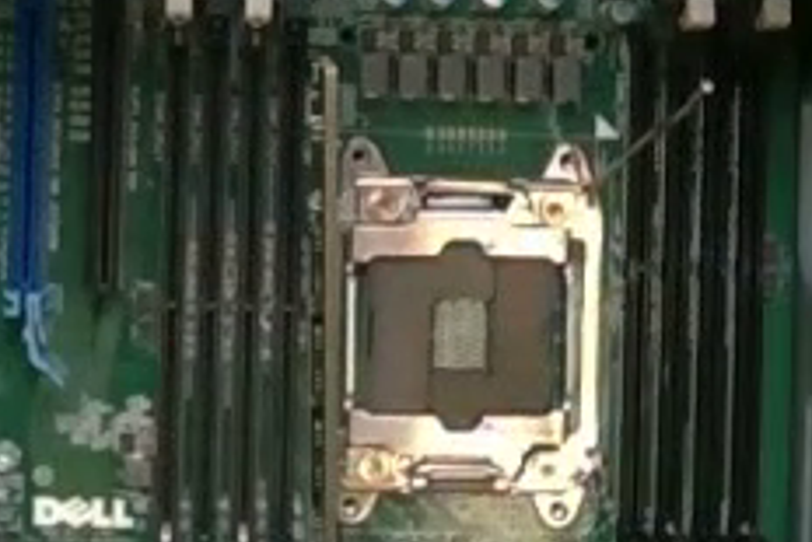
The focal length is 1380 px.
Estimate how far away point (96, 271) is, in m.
0.366
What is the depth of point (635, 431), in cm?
37.0
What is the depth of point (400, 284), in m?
0.371
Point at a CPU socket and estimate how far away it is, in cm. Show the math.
Pixel: (477, 277)
Edges: (472, 180), (472, 487)
Size in the image = 487 - 180 = 307 px
Actual size ~ 8.2 cm
Depth = focal length * actual size / size in the image = 1380 * 8.2 / 307 = 36.9 cm
